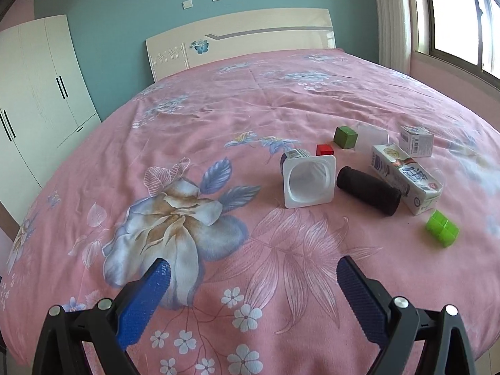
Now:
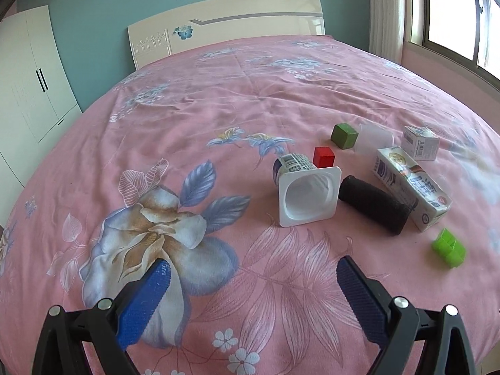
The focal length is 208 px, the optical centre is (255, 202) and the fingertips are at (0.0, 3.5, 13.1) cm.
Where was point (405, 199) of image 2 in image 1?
[399, 187]
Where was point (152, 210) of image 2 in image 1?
[174, 197]
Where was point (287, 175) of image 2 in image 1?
[289, 161]
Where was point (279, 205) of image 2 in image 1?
[283, 188]
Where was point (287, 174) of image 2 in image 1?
[289, 161]
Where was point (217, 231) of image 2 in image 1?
[232, 211]
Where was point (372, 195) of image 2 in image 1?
[366, 183]
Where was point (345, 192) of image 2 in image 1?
[342, 180]
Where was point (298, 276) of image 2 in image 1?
[299, 245]
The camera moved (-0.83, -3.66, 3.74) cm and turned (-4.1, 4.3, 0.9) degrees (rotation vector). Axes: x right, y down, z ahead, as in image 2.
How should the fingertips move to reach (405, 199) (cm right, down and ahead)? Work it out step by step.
Same point in image 1: (399, 187)
Lens distortion: too large to triangulate
Depth by eye ≈ 20.2 cm
Right of the camera ≈ 18.1 cm
Down from the camera ≈ -0.3 cm
From the fingertips = (right, down, depth) - fingertips = (18.1, -0.3, 20.2) - (0.0, 3.5, 13.1) = (18.1, -3.8, 7.1) cm
Is that point where the fingertips would close? no
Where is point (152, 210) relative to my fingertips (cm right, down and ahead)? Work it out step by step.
Same point in image 1: (174, 197)
Lens distortion: small
With the camera's turn undone = (174, 197) rotated by (4.1, -4.3, -0.9) degrees = (155, 183)
Parallax in y = 183 - 210 = -27 px
Pixels from centre = 183 - 202 = -19 px
Depth = (focal length × move down - pixels from centre × move ahead) / parallax = (208 × (-3.66) - (-19) × 3.74) / (-27) = (-761.28 - (-71.06)) / (-27) = -690.22 / (-27) = 25.6 cm
Right of the camera ≈ -13.9 cm
Down from the camera ≈ 1.1 cm
From the fingertips = (right, down, depth) - fingertips = (-13.9, 1.1, 25.6) - (0.0, 3.5, 13.1) = (-13.9, -2.4, 12.5) cm
Is that point where the fingertips would close? no
